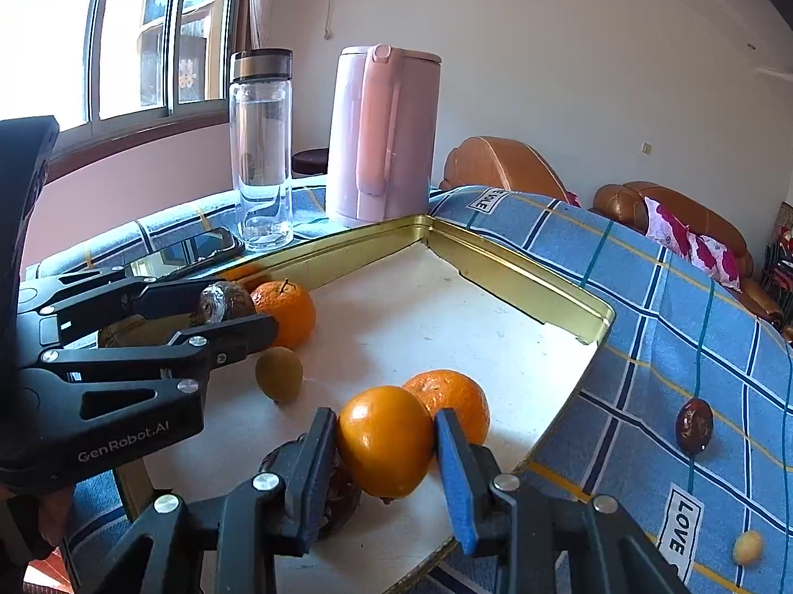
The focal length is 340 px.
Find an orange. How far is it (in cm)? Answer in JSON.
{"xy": [386, 429], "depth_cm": 10.4}
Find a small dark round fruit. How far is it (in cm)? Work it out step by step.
Location: (279, 367)
Endpoints: (279, 346), (279, 402)
Size in pixels = 402 - 346 = 56 px
True size ~ 2.9 cm
Depth = focal length * true size / size in pixels = 340 * 2.9 / 56 = 17.6 cm
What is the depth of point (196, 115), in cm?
128.9
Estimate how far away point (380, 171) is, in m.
0.304
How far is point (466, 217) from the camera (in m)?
0.396
